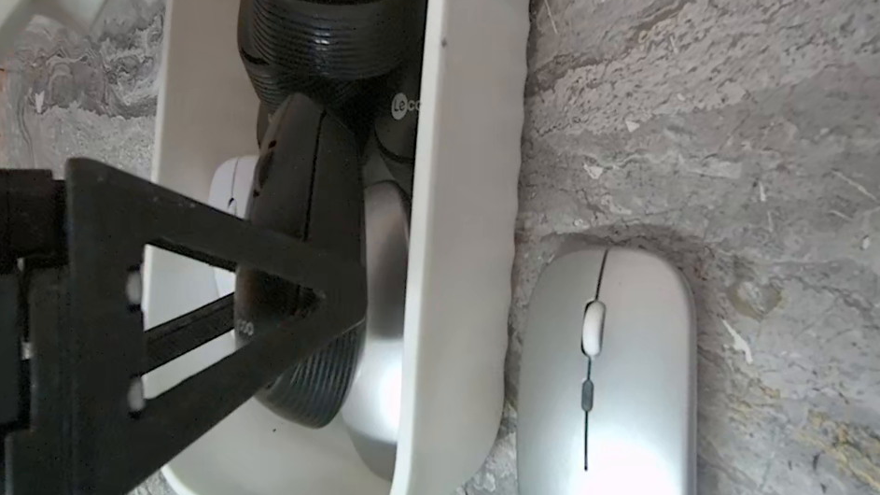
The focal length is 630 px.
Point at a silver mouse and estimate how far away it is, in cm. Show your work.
Pixel: (606, 399)
Endpoints: (517, 447), (693, 447)
Apparent span = 693 - 517 = 176 px
Actual span ≈ 5.5 cm
Depth = focal length × actual span / apparent span = 630 × 5.5 / 176 = 19.7 cm
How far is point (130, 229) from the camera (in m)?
0.133
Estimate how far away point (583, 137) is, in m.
0.221
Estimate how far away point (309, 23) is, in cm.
19.9
